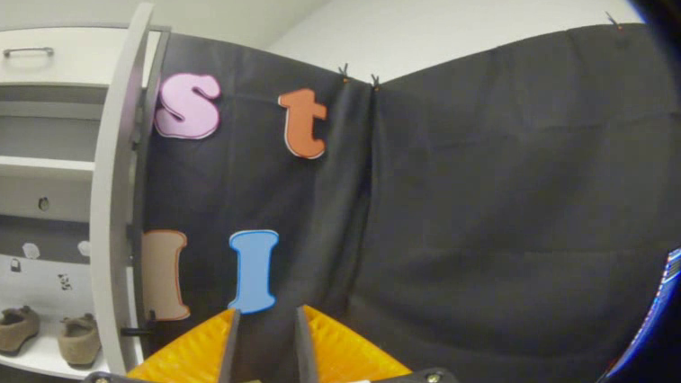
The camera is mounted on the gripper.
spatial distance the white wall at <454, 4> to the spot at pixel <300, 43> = 126.1 cm
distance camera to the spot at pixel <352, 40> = 160.3 cm
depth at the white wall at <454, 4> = 113.4 cm
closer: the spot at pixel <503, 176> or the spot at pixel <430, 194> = the spot at pixel <503, 176>
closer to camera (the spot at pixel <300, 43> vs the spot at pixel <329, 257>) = the spot at pixel <329, 257>
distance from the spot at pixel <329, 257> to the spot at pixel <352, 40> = 147.5 cm
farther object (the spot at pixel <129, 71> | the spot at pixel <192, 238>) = the spot at pixel <192, 238>
